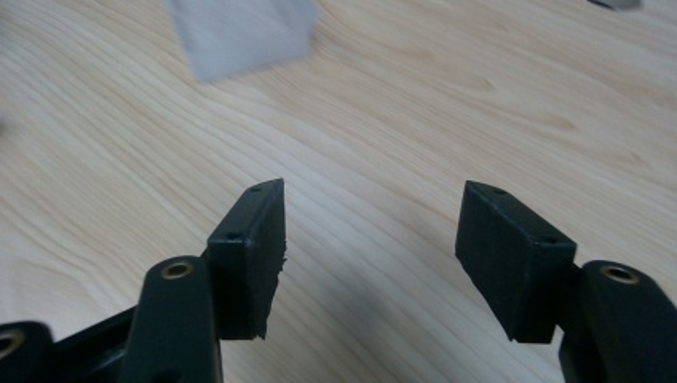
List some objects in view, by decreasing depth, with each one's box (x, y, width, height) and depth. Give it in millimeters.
gray cloth: [166, 0, 152, 81], 215 mm
dark metal object: [457, 182, 220, 201], 66 mm

